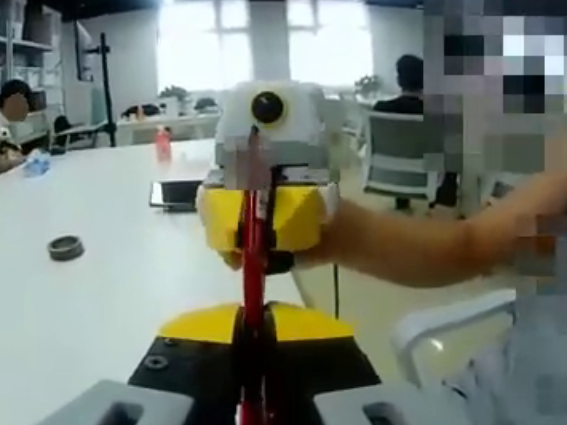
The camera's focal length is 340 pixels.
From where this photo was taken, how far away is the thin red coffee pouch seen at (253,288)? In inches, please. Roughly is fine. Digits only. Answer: 5
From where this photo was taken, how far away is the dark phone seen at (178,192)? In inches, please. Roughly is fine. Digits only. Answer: 33
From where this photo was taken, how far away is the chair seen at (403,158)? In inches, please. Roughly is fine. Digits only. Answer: 74
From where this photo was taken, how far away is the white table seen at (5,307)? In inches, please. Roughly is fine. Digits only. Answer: 16
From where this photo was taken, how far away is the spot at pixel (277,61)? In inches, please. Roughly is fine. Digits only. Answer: 176
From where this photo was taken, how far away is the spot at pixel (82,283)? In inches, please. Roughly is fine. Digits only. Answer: 20
